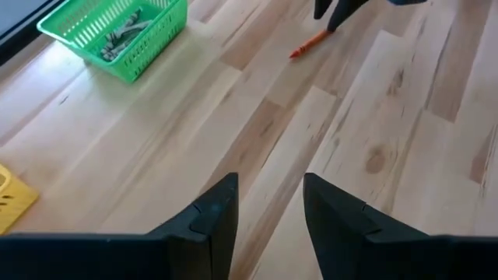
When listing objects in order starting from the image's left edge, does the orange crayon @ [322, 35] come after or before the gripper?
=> after
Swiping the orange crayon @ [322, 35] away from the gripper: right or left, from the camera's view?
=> right
